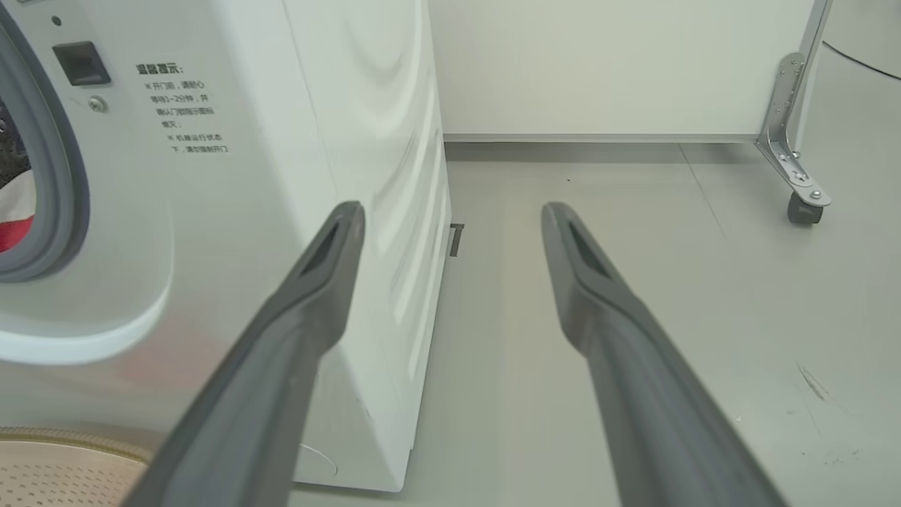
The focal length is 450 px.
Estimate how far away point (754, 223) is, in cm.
75.5
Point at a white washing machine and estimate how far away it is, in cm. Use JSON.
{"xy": [137, 20], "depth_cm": 18.5}
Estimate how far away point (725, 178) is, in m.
0.85
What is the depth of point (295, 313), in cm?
7.7
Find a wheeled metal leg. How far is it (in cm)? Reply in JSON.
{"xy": [810, 200], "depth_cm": 69.8}
